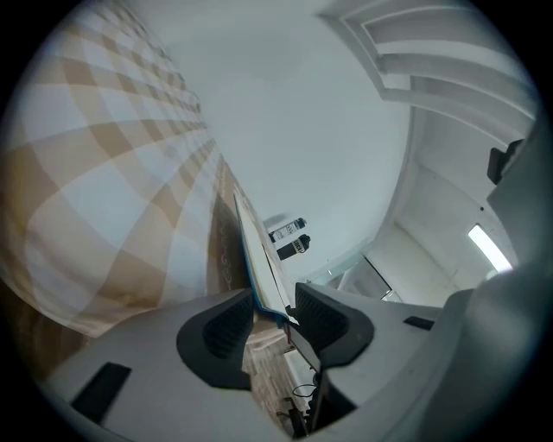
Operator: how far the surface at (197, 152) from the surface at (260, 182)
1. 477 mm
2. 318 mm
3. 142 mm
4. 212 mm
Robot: 1
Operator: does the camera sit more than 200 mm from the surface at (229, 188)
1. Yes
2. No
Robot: 1
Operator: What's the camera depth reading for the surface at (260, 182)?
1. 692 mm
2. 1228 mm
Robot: 1
